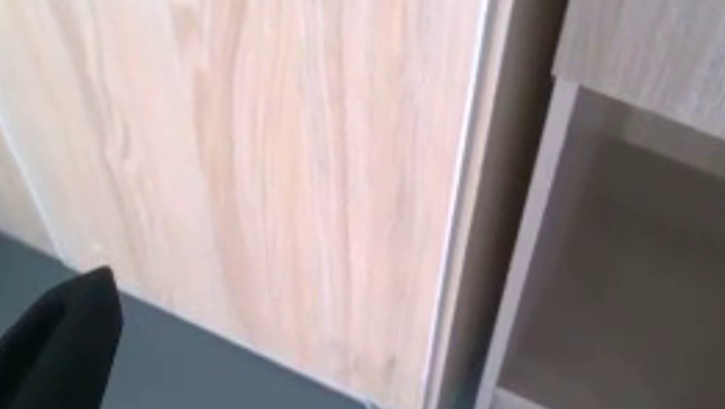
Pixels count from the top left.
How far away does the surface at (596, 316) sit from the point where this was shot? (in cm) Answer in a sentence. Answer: The depth of the surface at (596, 316) is 96.8 cm.
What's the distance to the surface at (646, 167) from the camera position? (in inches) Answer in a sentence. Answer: The estimated depth of the surface at (646, 167) from the camera is 43.4 in.
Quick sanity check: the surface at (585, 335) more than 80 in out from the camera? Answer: nope
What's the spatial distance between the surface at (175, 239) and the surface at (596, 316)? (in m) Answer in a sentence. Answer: Between the surface at (175, 239) and the surface at (596, 316), the distance is 0.453 m.
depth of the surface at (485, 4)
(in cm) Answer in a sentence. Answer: The depth of the surface at (485, 4) is 50.9 cm.
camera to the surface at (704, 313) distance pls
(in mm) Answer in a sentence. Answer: The distance between the lens and the surface at (704, 313) is 972 mm.
